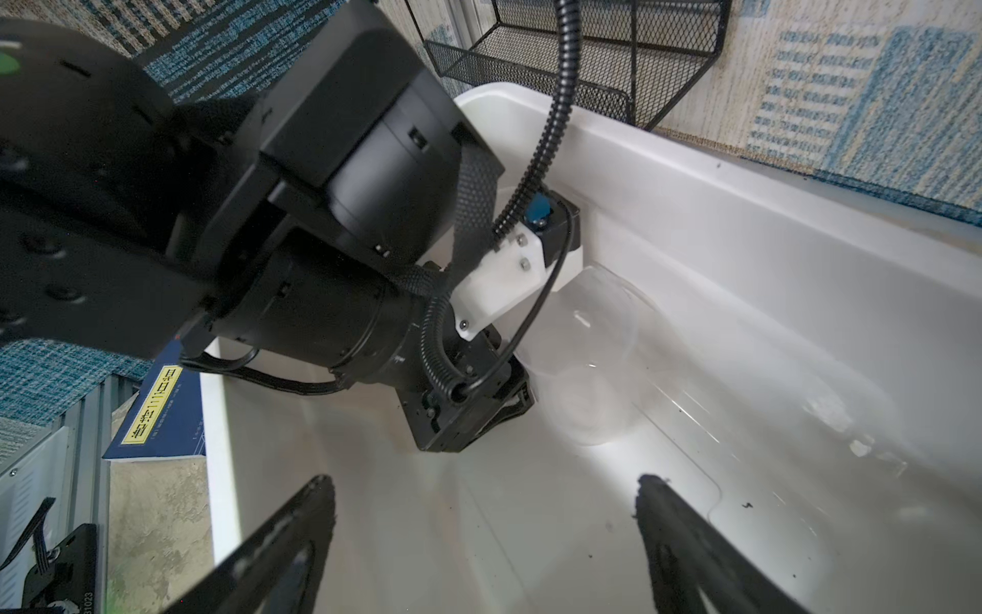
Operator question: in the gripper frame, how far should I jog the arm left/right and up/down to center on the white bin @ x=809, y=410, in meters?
0.16 meters to the right; 0.04 meters down.

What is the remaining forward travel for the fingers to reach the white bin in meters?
About 0.07 meters.

